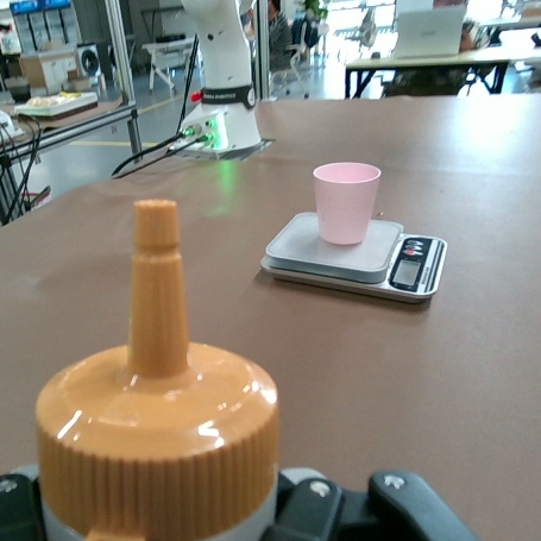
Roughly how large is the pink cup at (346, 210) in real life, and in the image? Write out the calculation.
True size ≈ 10.4 cm
Opposite edges: (346, 163), (346, 244)
Apparent size = 244 − 163 = 81 px
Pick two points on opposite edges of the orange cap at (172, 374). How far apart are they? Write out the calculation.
True size ≈ 4.8 cm
Opposite edges: (48, 383), (263, 369)
Apparent size = √((263 − 48)² + (383 − 369)²) = 215 px
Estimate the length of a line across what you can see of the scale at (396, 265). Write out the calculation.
True size ≈ 19.8 cm
Opposite edges: (274, 239), (441, 269)
Apparent size = √((441 − 274)² + (269 − 239)²) = 170 px
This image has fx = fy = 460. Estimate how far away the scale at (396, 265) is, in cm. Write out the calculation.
Depth = focal length × true size ÷ apparent size = 460 × 19.8 ÷ 170 = 53.6 cm
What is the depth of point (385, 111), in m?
1.391
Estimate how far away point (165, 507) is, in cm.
7.8
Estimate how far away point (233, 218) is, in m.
0.762
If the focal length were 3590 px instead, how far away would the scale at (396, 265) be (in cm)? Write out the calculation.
Depth = focal length × true size ÷ apparent size = 3590 × 19.8 ÷ 170 = 418.1 cm
